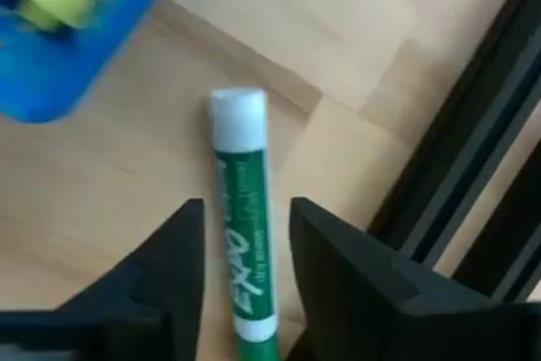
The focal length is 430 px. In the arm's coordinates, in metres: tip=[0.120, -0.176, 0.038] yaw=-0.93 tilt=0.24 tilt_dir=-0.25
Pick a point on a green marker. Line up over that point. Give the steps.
Green marker: pixel (238, 104)
Spot straight below the gripper: (220, 173)
Offset right in the image ≈ 0.006 m
Offset up in the image ≈ 0.024 m
Image right, in the arm's axes = (cos(yaw), sin(yaw)) = (cos(-0.93), sin(-0.93)) = (0.598, -0.802)
Image up, in the arm's axes = (-sin(yaw), cos(yaw)) = (0.802, 0.598)
Move = offset right × image right + offset up × image up = 0.006 × (0.598, -0.802) + 0.024 × (0.802, 0.598) = (0.023, 0.010) m
Goal = tip + move = (0.120, -0.176) + (0.023, 0.010) = (0.143, -0.166) m
Length of the move = √(0.023² + 0.010²) = 0.025 m
Lined up to begin with (within 0.02 m)? 0.025 ≥ 0.02, so no
